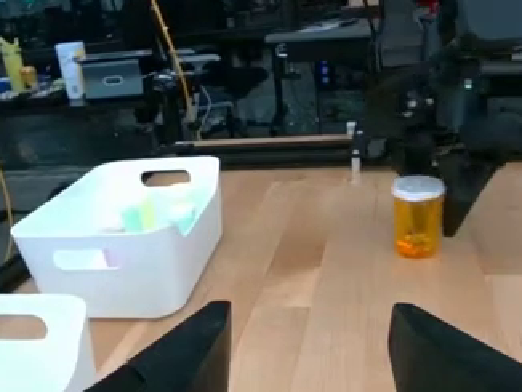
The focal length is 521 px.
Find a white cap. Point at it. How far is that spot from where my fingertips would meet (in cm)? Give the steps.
Where the fingertips would meet: pixel (315, 329), depth: about 11.0 cm
White cap: pixel (419, 189), depth: about 47.1 cm
Forward = object depth - fingertip depth = 47.1 - 11.0 = 36.1 cm
Right of the fingertips: about 12.7 cm
Down from the fingertips: about -6.4 cm
Distance = sqrt(forward^2 + right^2 + down^2) = sqrt(36.1^2 + 12.7^2 + (-6.4)^2) = 38.8 cm
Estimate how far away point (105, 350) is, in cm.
40.3
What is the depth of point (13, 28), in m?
2.889
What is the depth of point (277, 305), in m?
0.439
